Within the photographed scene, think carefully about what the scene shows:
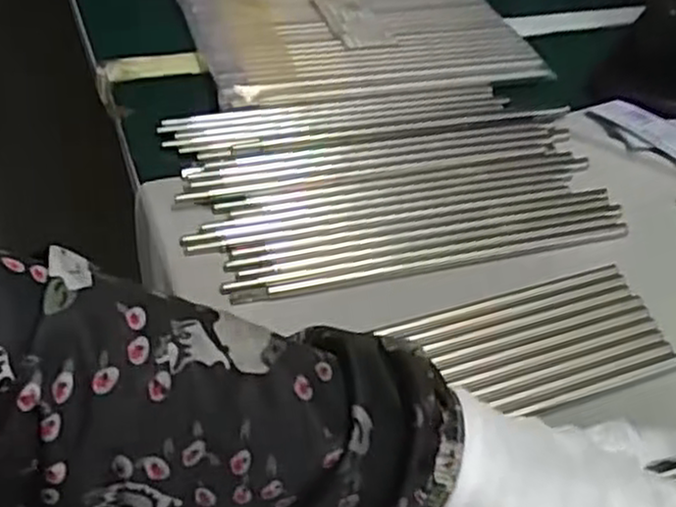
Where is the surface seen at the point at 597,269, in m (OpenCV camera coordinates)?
(0.144, 0.009, 0.433)

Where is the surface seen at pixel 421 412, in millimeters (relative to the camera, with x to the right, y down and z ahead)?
(28, 54, 261)

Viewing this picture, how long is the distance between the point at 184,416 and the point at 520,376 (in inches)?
7.42

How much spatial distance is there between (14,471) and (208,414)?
63 mm

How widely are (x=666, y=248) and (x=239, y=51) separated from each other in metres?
0.31

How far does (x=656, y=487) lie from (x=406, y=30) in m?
0.41

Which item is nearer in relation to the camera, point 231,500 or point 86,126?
point 231,500

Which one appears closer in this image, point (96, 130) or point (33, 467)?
point (33, 467)

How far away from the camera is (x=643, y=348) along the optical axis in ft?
1.30

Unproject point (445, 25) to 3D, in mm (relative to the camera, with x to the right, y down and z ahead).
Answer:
(86, -183, 624)

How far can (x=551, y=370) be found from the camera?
1.248 ft

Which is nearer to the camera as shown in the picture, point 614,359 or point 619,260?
point 614,359

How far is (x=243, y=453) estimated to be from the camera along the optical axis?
24.8 centimetres

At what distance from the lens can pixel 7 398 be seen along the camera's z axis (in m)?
0.23

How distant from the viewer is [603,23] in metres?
0.69

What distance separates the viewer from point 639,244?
1.510 feet

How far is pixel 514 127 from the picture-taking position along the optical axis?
52.8 centimetres

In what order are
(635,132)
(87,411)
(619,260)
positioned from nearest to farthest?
(87,411)
(619,260)
(635,132)

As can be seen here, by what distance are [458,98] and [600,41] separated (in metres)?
0.18

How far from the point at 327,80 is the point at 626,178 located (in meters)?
0.21

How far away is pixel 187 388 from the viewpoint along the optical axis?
0.802 ft

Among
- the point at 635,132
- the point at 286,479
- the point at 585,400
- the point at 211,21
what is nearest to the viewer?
the point at 286,479

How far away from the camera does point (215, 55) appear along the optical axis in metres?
0.56
